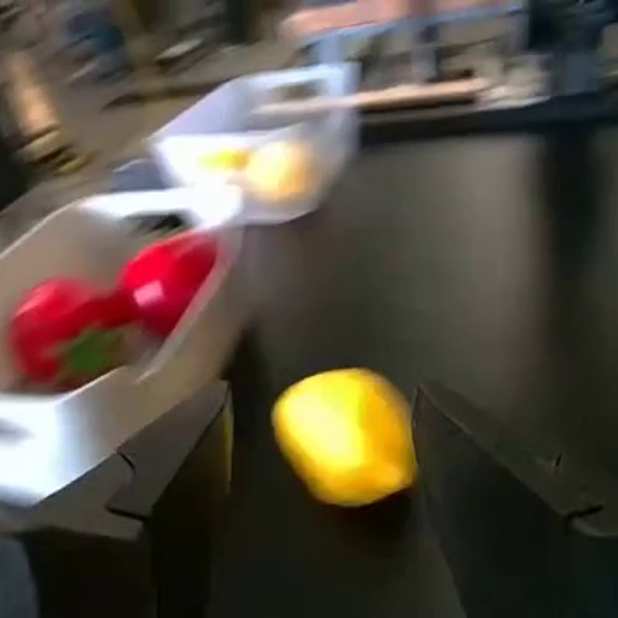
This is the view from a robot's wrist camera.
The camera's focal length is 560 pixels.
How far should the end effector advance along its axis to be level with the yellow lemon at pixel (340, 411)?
Something like 10.4 centimetres.

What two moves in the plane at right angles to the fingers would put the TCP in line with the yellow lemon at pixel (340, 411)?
Shift it 1.5 centimetres to the right and 5.9 centimetres down.

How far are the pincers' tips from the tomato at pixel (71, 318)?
It's 23.7 centimetres.

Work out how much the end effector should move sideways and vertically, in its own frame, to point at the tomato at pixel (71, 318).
The in-plane displacement from the gripper axis to the tomato at pixel (71, 318) amounts to 12.6 centimetres to the left and 5.3 centimetres down.

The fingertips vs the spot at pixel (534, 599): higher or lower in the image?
The fingertips are higher in the image.

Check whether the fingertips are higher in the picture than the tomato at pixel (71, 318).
No.

